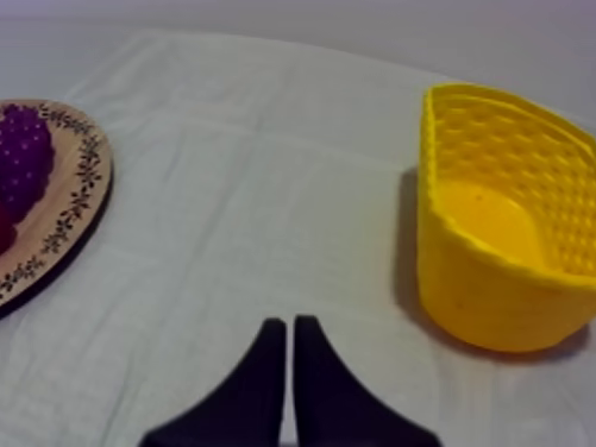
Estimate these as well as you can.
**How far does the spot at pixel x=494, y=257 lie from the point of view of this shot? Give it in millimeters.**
237 millimeters, roughly.

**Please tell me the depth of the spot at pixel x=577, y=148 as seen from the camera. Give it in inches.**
14.6 inches.

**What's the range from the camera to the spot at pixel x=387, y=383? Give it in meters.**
0.284 meters from the camera.

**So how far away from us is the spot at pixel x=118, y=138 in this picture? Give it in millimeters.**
The depth is 420 millimeters.

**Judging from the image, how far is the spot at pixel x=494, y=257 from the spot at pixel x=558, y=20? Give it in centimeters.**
approx 47.1 centimeters

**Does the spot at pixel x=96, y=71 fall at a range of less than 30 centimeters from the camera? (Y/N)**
N

